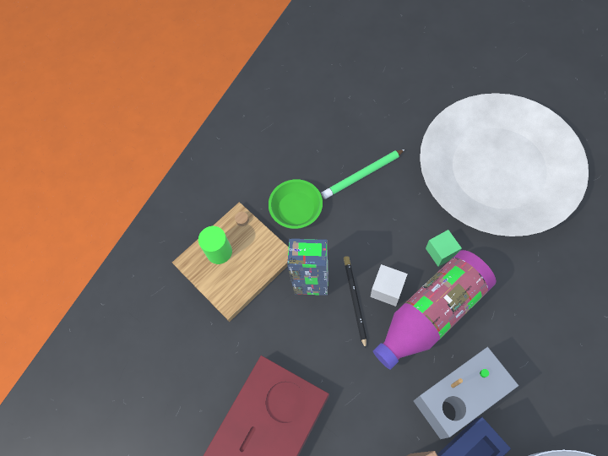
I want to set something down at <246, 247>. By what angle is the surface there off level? about 0°
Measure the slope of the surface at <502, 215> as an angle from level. about 20°
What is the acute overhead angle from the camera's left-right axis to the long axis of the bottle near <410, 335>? about 42°
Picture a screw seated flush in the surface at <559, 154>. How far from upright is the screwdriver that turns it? about 23°
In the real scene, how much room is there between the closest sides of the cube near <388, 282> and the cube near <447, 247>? about 2.0 in
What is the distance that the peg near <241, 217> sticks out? about 0.4 in
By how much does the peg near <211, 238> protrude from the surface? about 1.9 in
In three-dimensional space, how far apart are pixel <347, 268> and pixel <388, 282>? about 2.5 in
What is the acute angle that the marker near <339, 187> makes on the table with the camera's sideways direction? about 31°
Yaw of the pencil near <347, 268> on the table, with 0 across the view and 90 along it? about 80°
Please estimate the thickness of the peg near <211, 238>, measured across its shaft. about 1.4 in
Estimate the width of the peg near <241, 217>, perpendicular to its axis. about 0.7 in
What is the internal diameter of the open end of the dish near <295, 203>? about 2.7 in
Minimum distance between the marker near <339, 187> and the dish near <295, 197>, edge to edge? about 0.3 in
